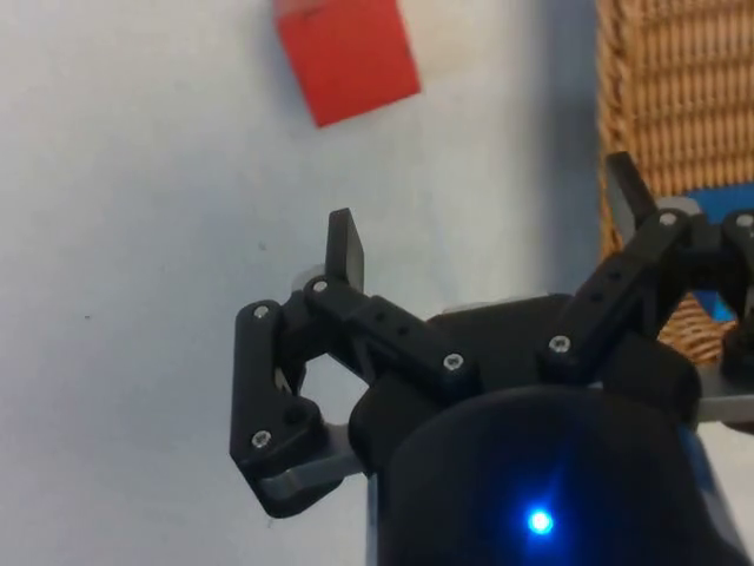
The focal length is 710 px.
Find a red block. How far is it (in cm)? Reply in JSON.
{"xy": [346, 46], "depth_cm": 29.2}
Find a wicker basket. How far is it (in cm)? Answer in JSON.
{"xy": [674, 58], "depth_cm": 34.5}
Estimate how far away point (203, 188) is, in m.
0.38
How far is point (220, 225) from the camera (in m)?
0.39
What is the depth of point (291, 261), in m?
0.41
